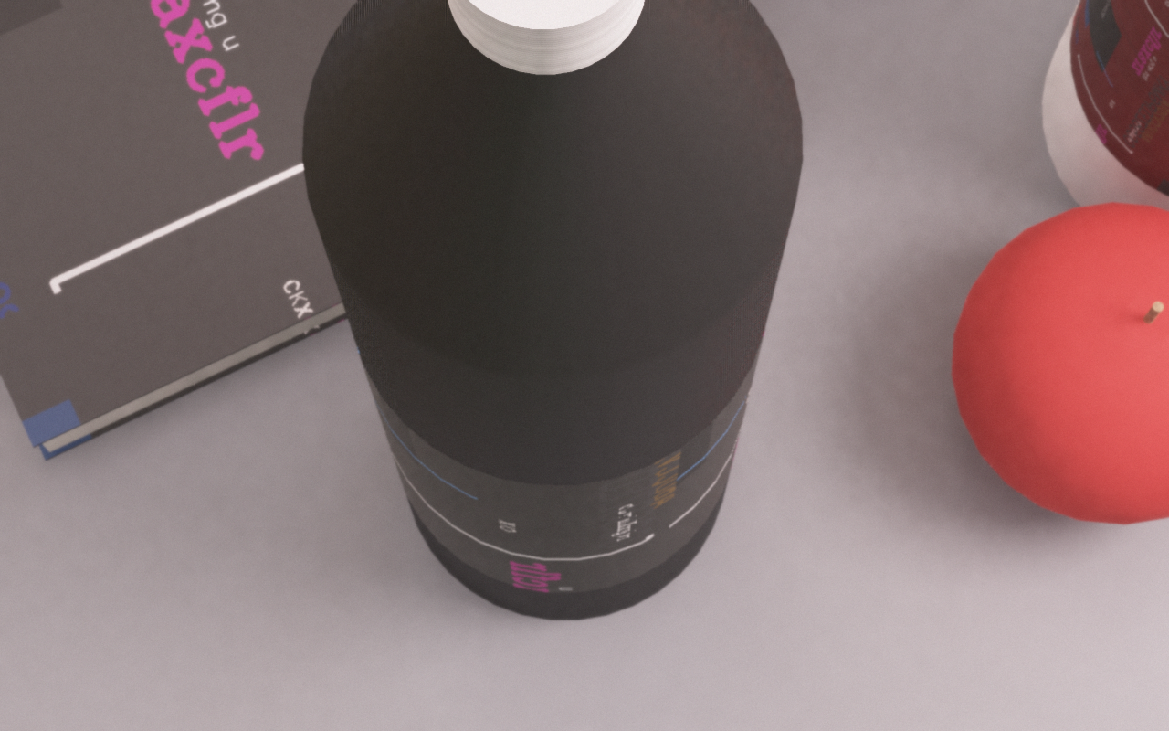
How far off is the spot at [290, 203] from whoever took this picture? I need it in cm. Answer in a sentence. Along the camera's viewing axis, the spot at [290, 203] is 63.6 centimeters out.
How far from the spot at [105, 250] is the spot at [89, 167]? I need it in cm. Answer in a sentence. The estimated distance from the spot at [105, 250] to the spot at [89, 167] is 2.5 centimeters.
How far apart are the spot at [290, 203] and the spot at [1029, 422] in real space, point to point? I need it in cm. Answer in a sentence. The actual distance between the spot at [290, 203] and the spot at [1029, 422] is close to 20.8 centimeters.
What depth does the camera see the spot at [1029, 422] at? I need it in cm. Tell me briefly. The spot at [1029, 422] sits 57.2 centimeters from the camera.
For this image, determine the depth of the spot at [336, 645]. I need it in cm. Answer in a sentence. The camera sees the spot at [336, 645] at a depth of 61.8 centimeters.
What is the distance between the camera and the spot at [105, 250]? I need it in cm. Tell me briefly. The scene depth at the spot at [105, 250] is 63.2 centimeters.
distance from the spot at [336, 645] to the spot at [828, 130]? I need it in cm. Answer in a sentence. The vector from the spot at [336, 645] to the spot at [828, 130] has a length of 19.9 centimeters.
